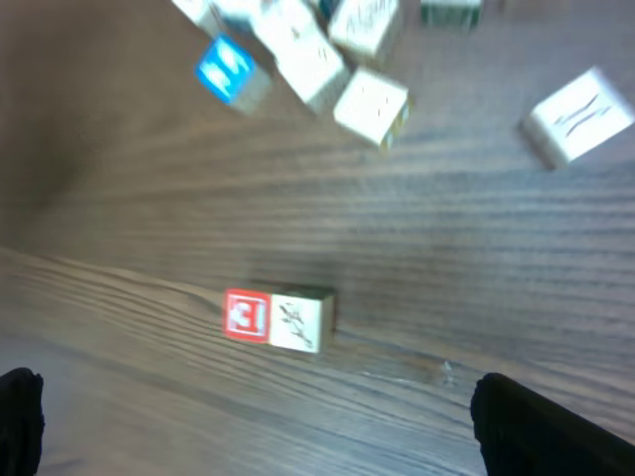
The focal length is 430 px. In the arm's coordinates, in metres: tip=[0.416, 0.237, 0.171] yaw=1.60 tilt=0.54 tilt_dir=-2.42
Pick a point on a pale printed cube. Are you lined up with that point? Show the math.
Pale printed cube: pixel (585, 113)
Spot straight below the gripper: (373, 289)
Gap right in the image ~ 0.096 m
Gap up in the image ~ 0.089 m
Image right, in the arm's axes = (cos(yaw), sin(yaw)) = (cos(1.60), sin(1.60)) = (-0.029, 1.000)
Image up, in the arm's axes = (-sin(yaw), cos(yaw)) = (-1.000, -0.029)
Move = gap right * image right + gap up * image up = 0.096 * (-0.029, 1.000) + 0.089 * (-1.000, -0.029) = (-0.092, 0.093) m
New position = tip + move = (0.416, 0.237) + (-0.092, 0.093) = (0.324, 0.330) m
Length of the move = sqrt((-0.092)**2 + 0.093**2) = 0.131 m
Lined up (within 0.02 m)? 0.131 >= 0.02, so no
